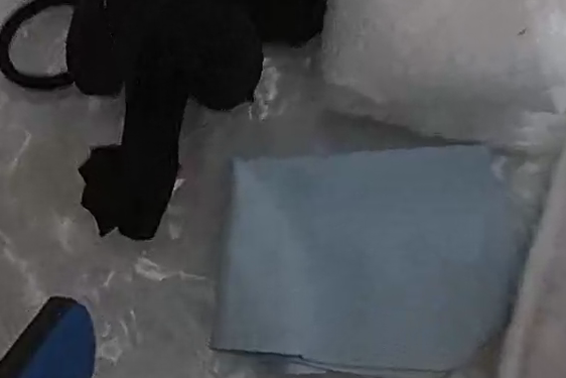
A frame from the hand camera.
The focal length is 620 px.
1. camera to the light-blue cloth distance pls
Around 177 millimetres
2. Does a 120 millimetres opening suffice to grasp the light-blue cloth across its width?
Yes
